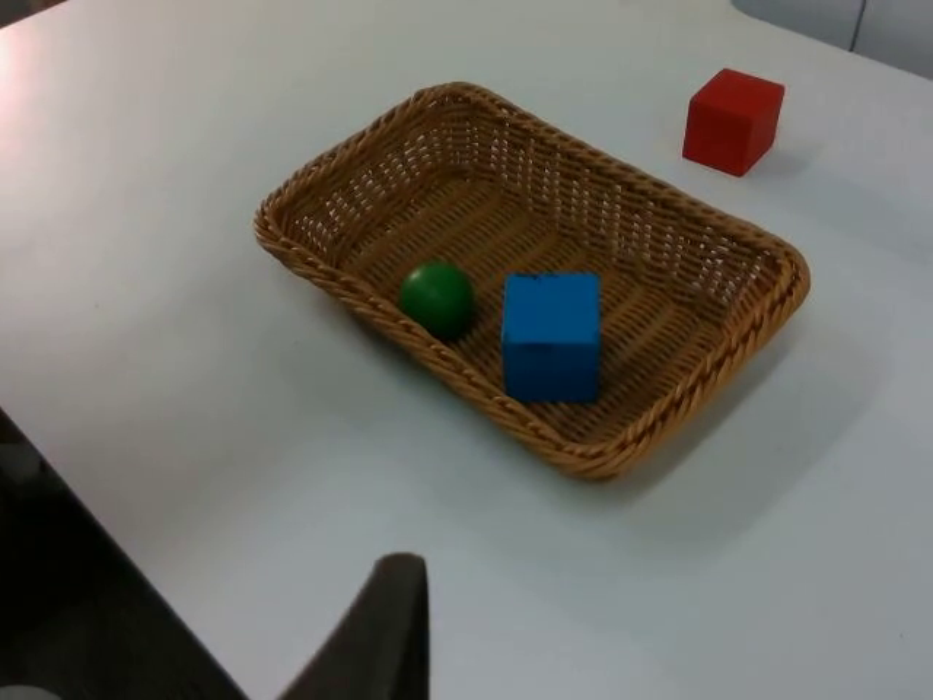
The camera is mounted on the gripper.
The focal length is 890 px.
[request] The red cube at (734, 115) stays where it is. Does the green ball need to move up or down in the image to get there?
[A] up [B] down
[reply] [A]
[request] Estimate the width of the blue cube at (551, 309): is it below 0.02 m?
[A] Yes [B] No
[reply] [B]
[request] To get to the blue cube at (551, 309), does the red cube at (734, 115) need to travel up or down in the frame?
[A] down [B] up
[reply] [A]
